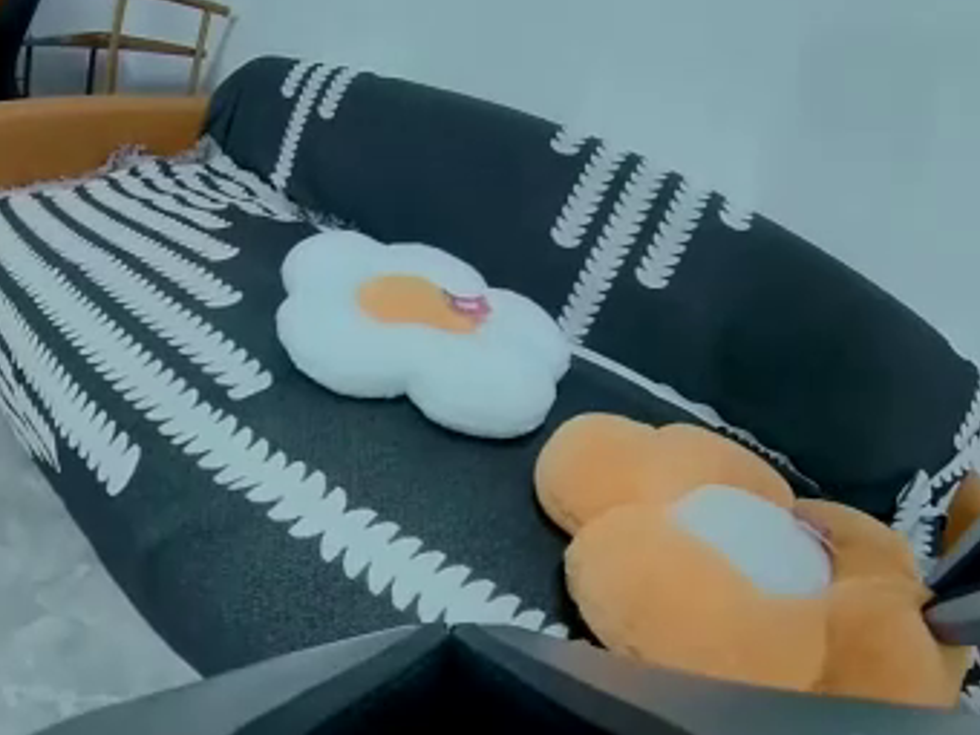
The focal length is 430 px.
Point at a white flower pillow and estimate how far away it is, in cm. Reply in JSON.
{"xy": [376, 321], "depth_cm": 38.0}
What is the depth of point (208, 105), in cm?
77.5
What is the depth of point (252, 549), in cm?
24.9
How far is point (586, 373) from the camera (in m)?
0.533
